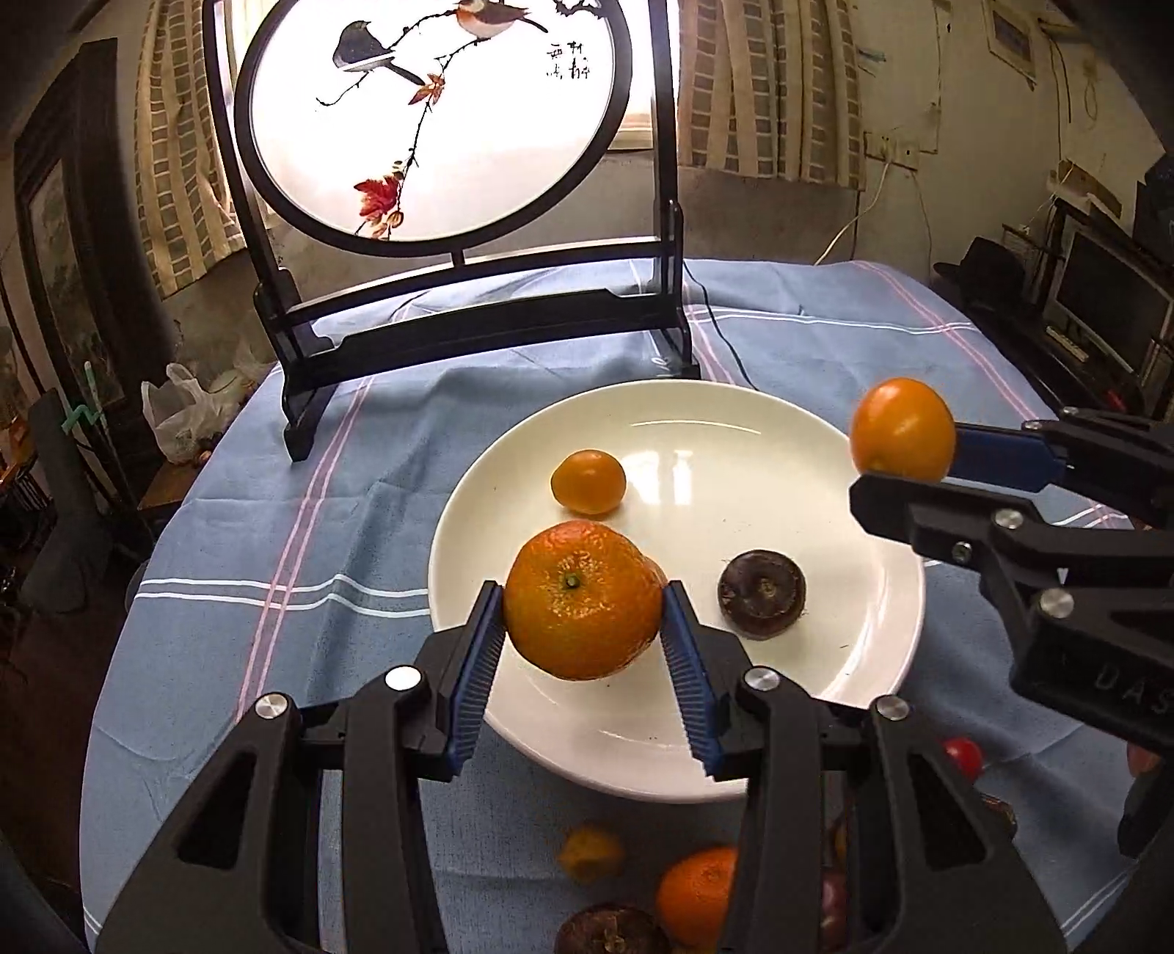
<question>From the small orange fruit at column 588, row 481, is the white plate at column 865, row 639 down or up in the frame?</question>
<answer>down</answer>
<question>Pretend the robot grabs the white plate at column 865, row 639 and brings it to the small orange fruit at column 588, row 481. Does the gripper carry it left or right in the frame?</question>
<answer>left</answer>
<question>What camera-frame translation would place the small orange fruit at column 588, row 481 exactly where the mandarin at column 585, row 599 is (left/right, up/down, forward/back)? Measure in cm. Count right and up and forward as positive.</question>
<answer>(-0.3, -2.8, -13.9)</answer>
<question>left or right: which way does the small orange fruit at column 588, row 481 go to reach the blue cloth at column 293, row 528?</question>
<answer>left</answer>
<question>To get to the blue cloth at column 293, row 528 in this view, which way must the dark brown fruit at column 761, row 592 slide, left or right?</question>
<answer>left</answer>
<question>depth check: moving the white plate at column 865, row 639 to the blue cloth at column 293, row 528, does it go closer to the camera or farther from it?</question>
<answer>farther</answer>
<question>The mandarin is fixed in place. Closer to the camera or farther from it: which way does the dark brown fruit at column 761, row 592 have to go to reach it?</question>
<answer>closer</answer>
